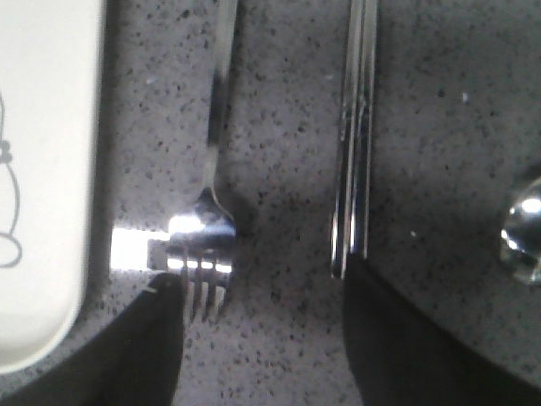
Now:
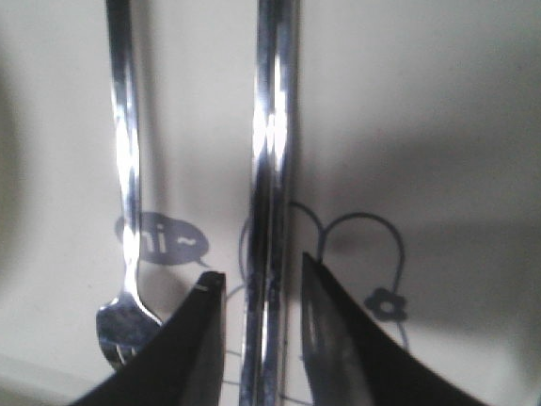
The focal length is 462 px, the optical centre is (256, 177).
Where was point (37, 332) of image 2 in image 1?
out of view
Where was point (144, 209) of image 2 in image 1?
out of view
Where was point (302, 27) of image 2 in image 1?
out of view
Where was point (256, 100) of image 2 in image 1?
out of view
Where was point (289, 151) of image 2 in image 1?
out of view
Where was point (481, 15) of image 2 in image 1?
out of view
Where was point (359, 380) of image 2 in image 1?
on the gripper
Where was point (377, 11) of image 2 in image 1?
out of view
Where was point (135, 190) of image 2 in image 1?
out of view
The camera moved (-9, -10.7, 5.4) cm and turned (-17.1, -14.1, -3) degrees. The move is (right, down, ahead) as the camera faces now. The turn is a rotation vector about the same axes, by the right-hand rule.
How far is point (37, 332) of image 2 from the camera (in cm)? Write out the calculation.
Same point in image 1: out of view, so can't triangulate
Estimated depth ≈ 17.6 cm
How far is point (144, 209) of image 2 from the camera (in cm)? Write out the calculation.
Same point in image 1: out of view, so can't triangulate
Estimated depth ≈ 14.6 cm
